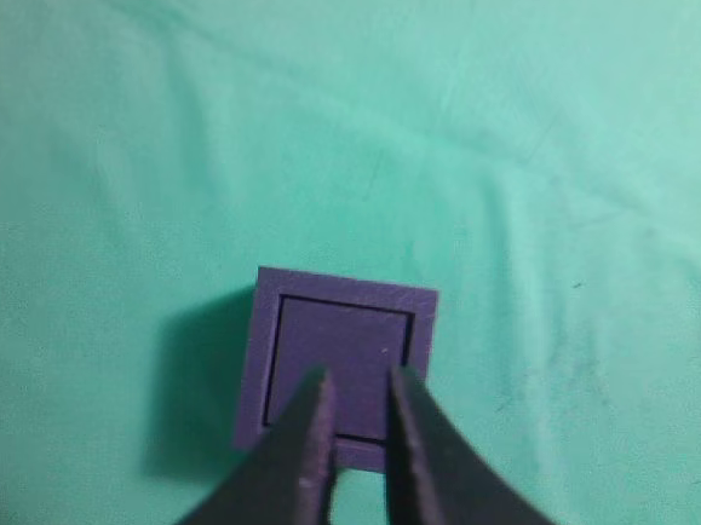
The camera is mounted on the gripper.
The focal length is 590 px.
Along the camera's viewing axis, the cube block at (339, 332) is 0.26 meters out.
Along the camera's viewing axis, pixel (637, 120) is 0.32 meters out.
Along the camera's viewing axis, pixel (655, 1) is 0.32 meters out.
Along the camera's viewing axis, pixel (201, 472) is 0.35 meters out.
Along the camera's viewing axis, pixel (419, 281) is 0.34 meters out.
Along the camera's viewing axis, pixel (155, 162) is 0.35 meters out.
